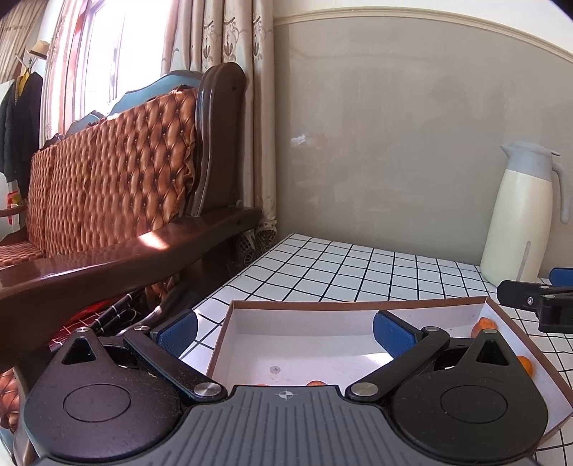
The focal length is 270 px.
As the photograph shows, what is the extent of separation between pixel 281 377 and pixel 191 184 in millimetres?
408

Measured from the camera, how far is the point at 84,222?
67.0cm

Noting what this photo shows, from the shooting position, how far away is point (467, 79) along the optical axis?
381mm

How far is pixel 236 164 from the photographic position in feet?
1.98

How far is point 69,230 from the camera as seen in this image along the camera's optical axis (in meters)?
0.72

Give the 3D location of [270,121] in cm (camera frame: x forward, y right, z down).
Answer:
(56.9, -3.7, -29.2)

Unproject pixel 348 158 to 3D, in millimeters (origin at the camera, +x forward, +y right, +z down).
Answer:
(558, 138, -197)

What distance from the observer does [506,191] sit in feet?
1.15

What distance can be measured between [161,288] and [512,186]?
0.71 m

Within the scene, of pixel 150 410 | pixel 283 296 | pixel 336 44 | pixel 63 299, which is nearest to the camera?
pixel 150 410

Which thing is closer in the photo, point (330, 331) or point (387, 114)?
point (330, 331)

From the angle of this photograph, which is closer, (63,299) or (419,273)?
(63,299)

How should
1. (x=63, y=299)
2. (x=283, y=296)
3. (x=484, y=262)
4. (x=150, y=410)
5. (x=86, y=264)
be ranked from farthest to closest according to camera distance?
(x=484, y=262) > (x=283, y=296) > (x=86, y=264) > (x=63, y=299) > (x=150, y=410)

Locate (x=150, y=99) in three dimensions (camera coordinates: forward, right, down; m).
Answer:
(0.566, -0.362, -0.394)

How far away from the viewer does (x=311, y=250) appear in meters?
0.54

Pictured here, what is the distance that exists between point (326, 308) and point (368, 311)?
0.05m

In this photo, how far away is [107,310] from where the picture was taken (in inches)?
17.19

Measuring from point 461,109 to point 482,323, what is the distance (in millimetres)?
431

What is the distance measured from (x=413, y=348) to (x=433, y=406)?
3.0 centimetres

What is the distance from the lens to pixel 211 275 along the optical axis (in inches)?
20.31

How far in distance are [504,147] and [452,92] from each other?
16.5 cm

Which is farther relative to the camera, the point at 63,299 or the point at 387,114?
the point at 387,114

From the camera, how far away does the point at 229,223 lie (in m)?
0.49
